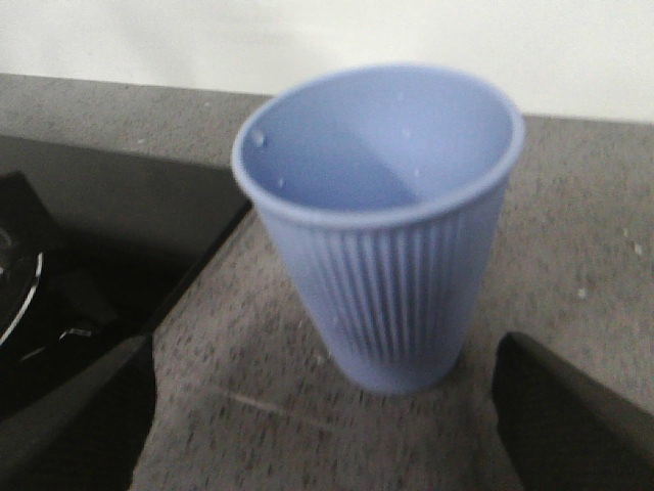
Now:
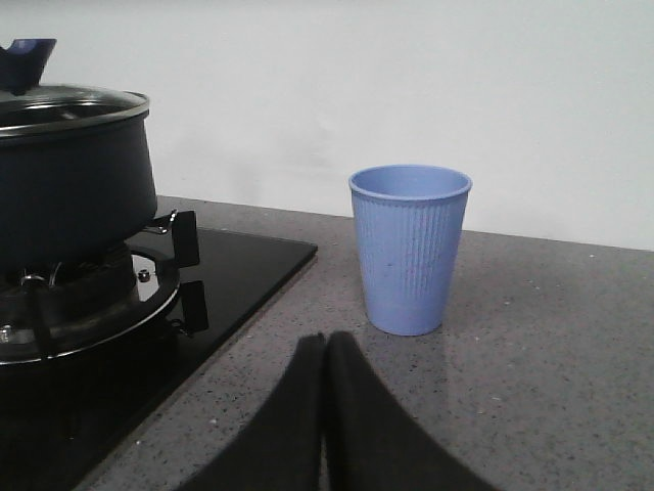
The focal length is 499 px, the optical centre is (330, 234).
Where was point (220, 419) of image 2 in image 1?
out of view
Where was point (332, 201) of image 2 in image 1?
[301, 75]
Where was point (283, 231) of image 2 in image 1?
[226, 141]
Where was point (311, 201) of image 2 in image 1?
[271, 77]
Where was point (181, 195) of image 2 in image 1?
[97, 78]
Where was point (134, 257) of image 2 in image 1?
out of view
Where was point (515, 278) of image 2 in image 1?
[596, 227]
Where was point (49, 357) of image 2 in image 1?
out of view
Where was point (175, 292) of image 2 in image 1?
[25, 304]
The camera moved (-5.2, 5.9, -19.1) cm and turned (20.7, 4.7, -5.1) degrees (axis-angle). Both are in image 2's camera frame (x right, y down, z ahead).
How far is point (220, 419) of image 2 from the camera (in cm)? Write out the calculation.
Match in image 1: out of view, so can't triangulate
Estimated depth ≈ 28.2 cm
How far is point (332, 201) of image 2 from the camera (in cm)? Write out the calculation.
Match in image 1: (301, 75)
Lens distortion: small
With the camera's turn undone = (301, 75) rotated by (-20.7, -4.7, 5.1) degrees = (267, 256)
Shift in x = 267 - 332 = -65 px
Pixels from centre = 267 - 330 = -63 px
Depth = (focal length * move right - pixels from centre * move ahead) / shift = (499 * (-5.2) - (-63) * (-19.1)) / (-65) = (-2594.8 - 1203.3) / (-65) = -3798.1 / (-65) = 58.4 cm
